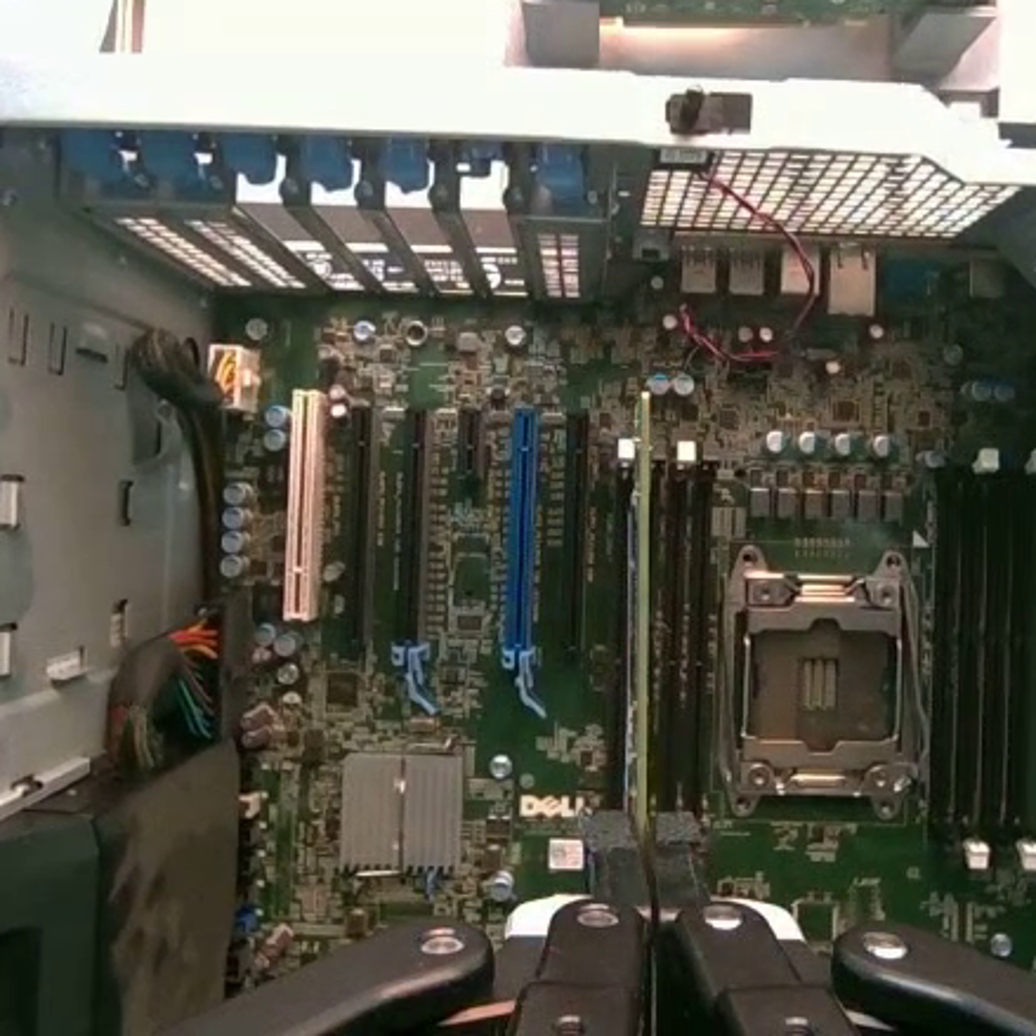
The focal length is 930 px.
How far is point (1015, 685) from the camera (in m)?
0.36
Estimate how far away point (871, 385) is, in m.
0.36
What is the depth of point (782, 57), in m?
0.38
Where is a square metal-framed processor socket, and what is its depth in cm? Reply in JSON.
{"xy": [812, 671], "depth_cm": 35.6}
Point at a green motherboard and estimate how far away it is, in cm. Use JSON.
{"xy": [456, 683], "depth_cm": 35.6}
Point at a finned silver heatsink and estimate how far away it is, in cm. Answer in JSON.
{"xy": [402, 808], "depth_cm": 34.7}
